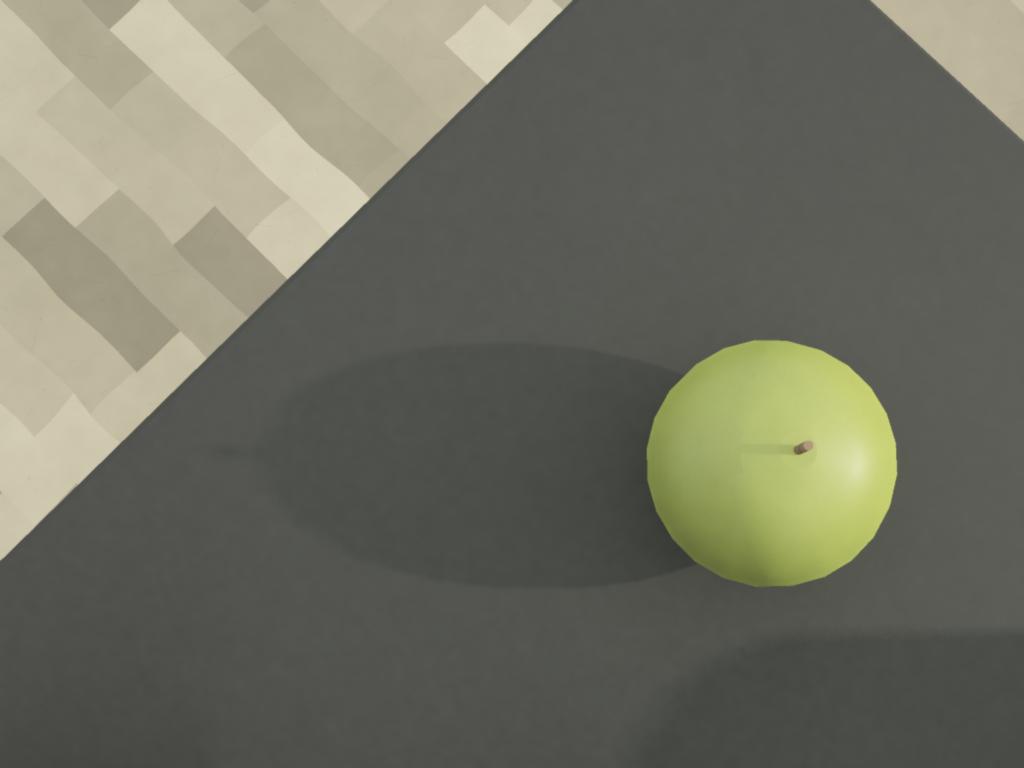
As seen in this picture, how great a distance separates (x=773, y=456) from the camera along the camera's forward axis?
0.397 meters

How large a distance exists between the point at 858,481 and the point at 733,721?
8.7cm

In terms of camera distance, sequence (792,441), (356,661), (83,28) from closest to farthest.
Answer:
(792,441) < (356,661) < (83,28)

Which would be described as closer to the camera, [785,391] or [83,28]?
[785,391]

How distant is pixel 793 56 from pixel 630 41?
5.0 cm

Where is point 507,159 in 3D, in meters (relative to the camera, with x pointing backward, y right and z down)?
(-0.467, -0.001, -0.066)

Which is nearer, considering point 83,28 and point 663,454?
point 663,454

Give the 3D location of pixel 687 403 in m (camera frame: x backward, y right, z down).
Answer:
(-0.412, 0.046, 0.005)

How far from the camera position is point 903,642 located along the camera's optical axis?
0.453 meters

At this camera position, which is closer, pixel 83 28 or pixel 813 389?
pixel 813 389

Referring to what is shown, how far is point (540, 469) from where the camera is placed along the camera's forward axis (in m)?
0.454

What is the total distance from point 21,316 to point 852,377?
0.951 meters

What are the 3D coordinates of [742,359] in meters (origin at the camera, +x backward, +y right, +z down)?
(-0.412, 0.060, -0.006)

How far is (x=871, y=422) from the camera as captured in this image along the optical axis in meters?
0.407

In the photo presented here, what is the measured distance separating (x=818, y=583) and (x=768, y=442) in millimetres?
74

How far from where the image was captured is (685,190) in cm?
47.0

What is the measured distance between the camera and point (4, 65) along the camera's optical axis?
4.164 feet

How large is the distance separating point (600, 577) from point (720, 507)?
61 mm

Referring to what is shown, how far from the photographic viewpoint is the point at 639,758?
0.443 metres

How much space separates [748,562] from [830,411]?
0.044m

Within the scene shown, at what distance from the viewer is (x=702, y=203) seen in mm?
469

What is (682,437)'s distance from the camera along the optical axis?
408 mm

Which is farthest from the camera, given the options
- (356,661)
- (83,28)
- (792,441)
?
(83,28)
